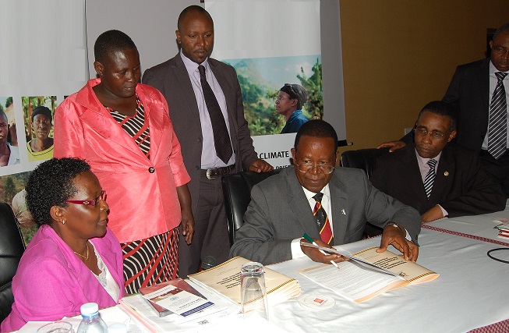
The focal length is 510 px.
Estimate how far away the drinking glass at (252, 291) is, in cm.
161.3
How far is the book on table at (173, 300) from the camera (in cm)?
167.5
